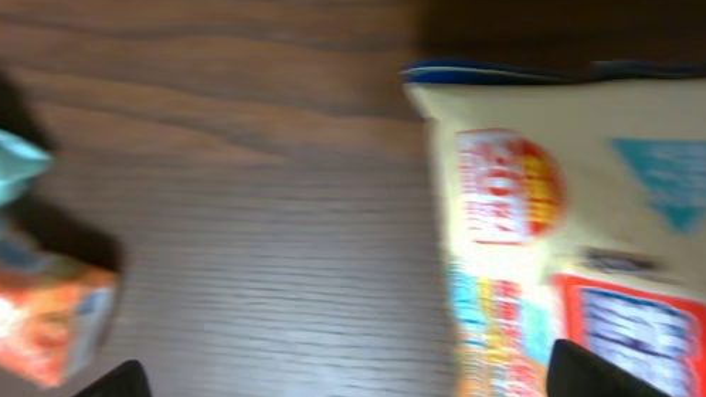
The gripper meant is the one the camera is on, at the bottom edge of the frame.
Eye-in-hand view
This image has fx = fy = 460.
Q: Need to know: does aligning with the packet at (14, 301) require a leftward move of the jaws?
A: yes
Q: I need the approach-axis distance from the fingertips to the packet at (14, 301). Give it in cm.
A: 8.5 centimeters
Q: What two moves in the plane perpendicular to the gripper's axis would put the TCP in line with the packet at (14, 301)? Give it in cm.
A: left by 13.3 centimeters, down by 3.6 centimeters
